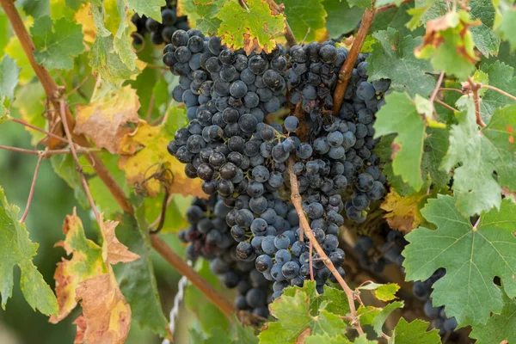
The grape cluster at 269,148 — how wide is it in reality? Round it. -> 13 cm.
please estimate depth for the thin twig at 317,248
Round it. -> 63 cm.
Let me know the depth of the green grape leaf at 140,275. Round it. -> 82 cm.
